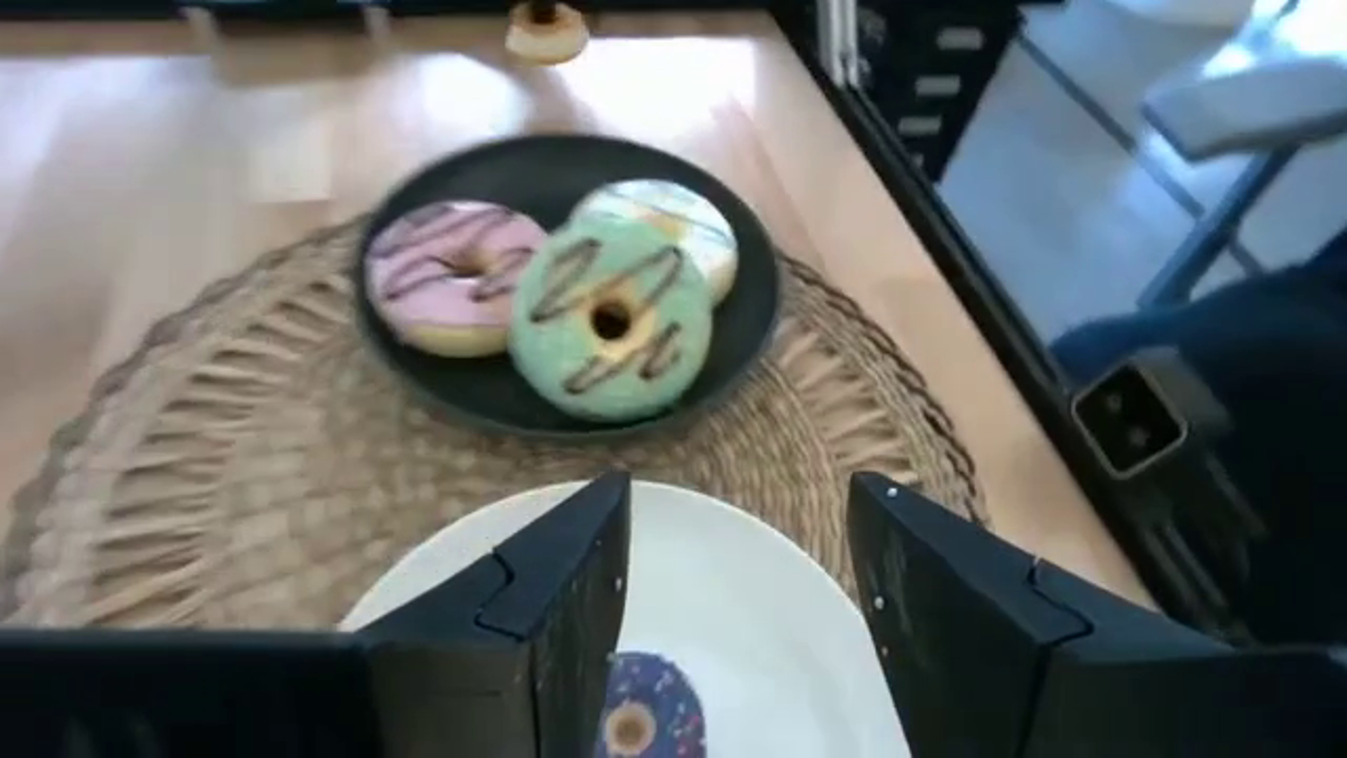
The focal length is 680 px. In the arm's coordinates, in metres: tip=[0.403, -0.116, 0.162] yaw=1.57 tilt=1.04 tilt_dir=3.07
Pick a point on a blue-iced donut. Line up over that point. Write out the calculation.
Blue-iced donut: pixel (653, 725)
Where the gripper would land: (663, 715)
Offset right in the picture ~ -0.003 m
Offset up in the picture ~ -0.003 m
Picture right, in the arm's axes = (cos(yaw), sin(yaw)) = (cos(1.57), sin(1.57)) = (0.001, 1.000)
Picture up, in the arm's axes = (-sin(yaw), cos(yaw)) = (-1.000, 0.001)
Move = offset right * picture right + offset up * picture up = -0.003 * (0.001, 1.000) + (-0.003) * (-1.000, 0.001) = (0.003, -0.003) m
Goal = tip + move = (0.403, -0.116) + (0.003, -0.003) = (0.406, -0.119) m
Distance to move = sqrt(0.003**2 + (-0.003)**2) = 0.004 m
Already lined up (within 0.02 m)? 0.004 < 0.02, so yes
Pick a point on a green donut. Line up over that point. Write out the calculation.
Green donut: pixel (611, 318)
Where the gripper would land: (663, 715)
Offset right in the picture ~ -0.026 m
Offset up in the picture ~ 0.146 m
Picture right, in the arm's axes = (cos(yaw), sin(yaw)) = (cos(1.57), sin(1.57)) = (0.001, 1.000)
Picture up, in the arm's axes = (-sin(yaw), cos(yaw)) = (-1.000, 0.001)
Move = offset right * picture right + offset up * picture up = -0.026 * (0.001, 1.000) + 0.146 * (-1.000, 0.001) = (-0.146, -0.026) m
Goal = tip + move = (0.403, -0.116) + (-0.146, -0.026) = (0.257, -0.142) m
Distance to move = sqrt((-0.146)**2 + (-0.026)**2) = 0.148 m
Already lined up (within 0.02 m)? 0.148 >= 0.02, so no
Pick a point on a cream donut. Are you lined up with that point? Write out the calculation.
Cream donut: pixel (653, 201)
Where the gripper would land: (663, 715)
Offset right in the picture ~ -0.011 m
Offset up in the picture ~ 0.230 m
Picture right, in the arm's axes = (cos(yaw), sin(yaw)) = (cos(1.57), sin(1.57)) = (0.001, 1.000)
Picture up, in the arm's axes = (-sin(yaw), cos(yaw)) = (-1.000, 0.001)
Move = offset right * picture right + offset up * picture up = -0.011 * (0.001, 1.000) + 0.230 * (-1.000, 0.001) = (-0.230, -0.011) m
Goal = tip + move = (0.403, -0.116) + (-0.230, -0.011) = (0.173, -0.127) m
Distance to move = sqrt((-0.230)**2 + (-0.011)**2) = 0.230 m
Lined up (within 0.02 m)? 0.230 >= 0.02, so no
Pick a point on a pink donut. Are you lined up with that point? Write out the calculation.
Pink donut: pixel (451, 253)
Where the gripper would land: (663, 715)
Offset right in the picture ~ -0.100 m
Offset up in the picture ~ 0.183 m
Picture right, in the arm's axes = (cos(yaw), sin(yaw)) = (cos(1.57), sin(1.57)) = (0.001, 1.000)
Picture up, in the arm's axes = (-sin(yaw), cos(yaw)) = (-1.000, 0.001)
Move = offset right * picture right + offset up * picture up = -0.100 * (0.001, 1.000) + 0.183 * (-1.000, 0.001) = (-0.183, -0.100) m
Goal = tip + move = (0.403, -0.116) + (-0.183, -0.100) = (0.220, -0.216) m
Distance to move = sqrt((-0.183)**2 + (-0.100)**2) = 0.209 m
Lined up (within 0.02 m)? 0.209 >= 0.02, so no
